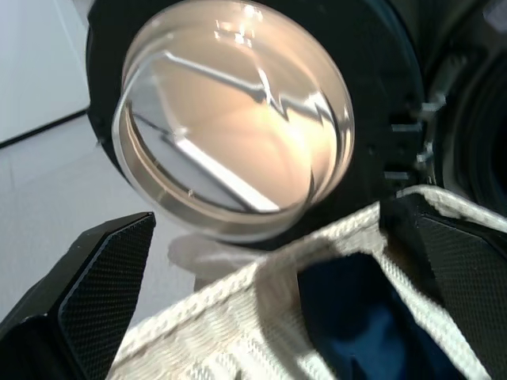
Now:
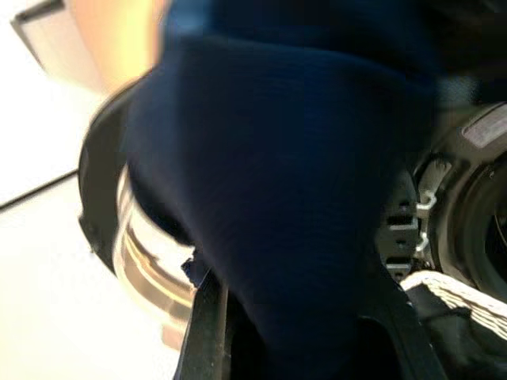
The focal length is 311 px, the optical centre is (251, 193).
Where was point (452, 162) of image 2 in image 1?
[469, 54]
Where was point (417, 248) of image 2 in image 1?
[419, 159]
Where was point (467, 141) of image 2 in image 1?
[488, 24]
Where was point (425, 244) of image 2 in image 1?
[428, 155]
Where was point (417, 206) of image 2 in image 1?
[424, 106]
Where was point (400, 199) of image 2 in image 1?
[404, 90]
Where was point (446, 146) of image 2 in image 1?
[465, 34]
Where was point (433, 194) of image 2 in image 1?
[443, 95]
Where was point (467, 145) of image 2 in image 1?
[487, 29]
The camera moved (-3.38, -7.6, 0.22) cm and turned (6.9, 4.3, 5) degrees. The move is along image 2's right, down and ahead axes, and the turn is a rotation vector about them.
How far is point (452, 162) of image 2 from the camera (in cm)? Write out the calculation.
Same point in image 1: (469, 54)
Lens distortion: small
Without the rotation = (469, 54) rotated by (-6.9, -4.3, -5) degrees = (417, 86)
Parallax in y = 86 - 162 = -76 px
Pixels from centre = 86 - 193 = -107 px
Depth = (focal length * move down - pixels from centre * move ahead) / parallax = (311 * (-7.6) - (-107) * 0.22) / (-76) = (-2363.6 - (-23.54)) / (-76) = -2340.06 / (-76) = 30.8 cm
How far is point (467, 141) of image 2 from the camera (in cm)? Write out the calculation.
Same point in image 1: (488, 24)
Lens distortion: small
Without the rotation = (488, 24) rotated by (-6.9, -4.3, -5) degrees = (429, 60)
Parallax in y = 60 - 141 = -81 px
Pixels from centre = 60 - 193 = -133 px
Depth = (focal length * move down - pixels from centre * move ahead) / parallax = (311 * (-7.6) - (-133) * 0.22) / (-81) = (-2363.6 - (-29.26)) / (-81) = -2334.34 / (-81) = 28.8 cm
